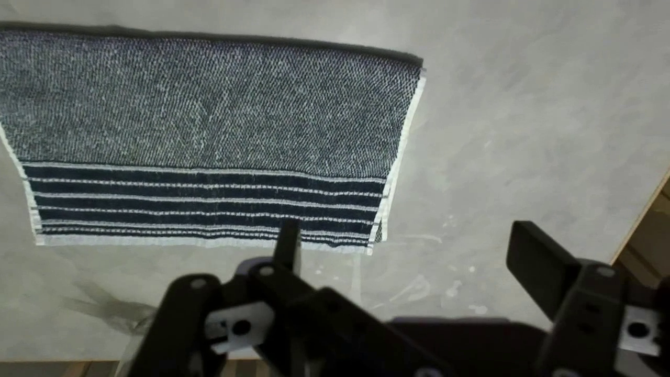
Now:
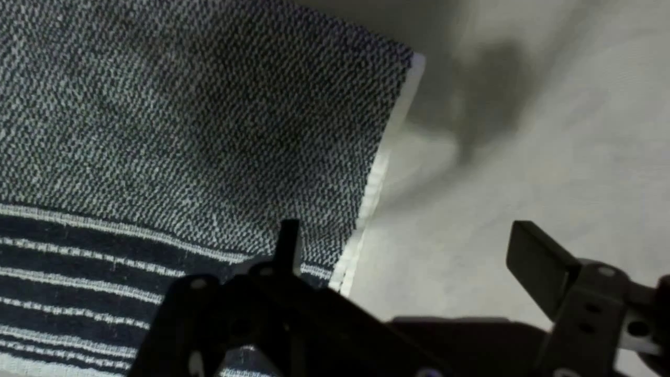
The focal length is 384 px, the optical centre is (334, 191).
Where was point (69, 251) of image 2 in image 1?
[255, 186]
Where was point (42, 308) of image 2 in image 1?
[245, 214]
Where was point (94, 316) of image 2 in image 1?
[270, 215]
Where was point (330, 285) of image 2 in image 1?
[386, 186]
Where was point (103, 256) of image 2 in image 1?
[272, 187]
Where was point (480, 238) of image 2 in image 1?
[465, 150]
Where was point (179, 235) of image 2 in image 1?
[309, 172]
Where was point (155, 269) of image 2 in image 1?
[297, 189]
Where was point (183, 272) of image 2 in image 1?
[312, 189]
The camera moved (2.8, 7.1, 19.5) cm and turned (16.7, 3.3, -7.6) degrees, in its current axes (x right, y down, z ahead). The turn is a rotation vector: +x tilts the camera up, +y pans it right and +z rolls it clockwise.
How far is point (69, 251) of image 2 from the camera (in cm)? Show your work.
Match in image 1: (255, 186)
Lens distortion: small
Without the rotation = (255, 186) rotated by (-16.7, -3.3, 7.6) degrees = (222, 288)
Disparity in x = 222 - 69 = 153 px
Pixels from centre = 222 - 334 = -112 px
Depth = (focal length * move right - pixels from centre * move ahead) / disparity = (384 * 2.8 - (-112) * 19.5) / 153 = (1075.2 - (-2184)) / 153 = 3259.2 / 153 = 21.3 cm
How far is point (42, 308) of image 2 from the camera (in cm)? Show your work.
Match in image 1: (245, 214)
Lens distortion: small
Without the rotation = (245, 214) rotated by (-16.7, -3.3, 7.6) degrees = (205, 318)
Disparity in x = 205 - 42 = 163 px
Pixels from centre = 205 - 334 = -129 px
Depth = (focal length * move right - pixels from centre * move ahead) / disparity = (384 * 2.8 - (-129) * 19.5) / 163 = (1075.2 - (-2515.5)) / 163 = 3590.7 / 163 = 22.0 cm
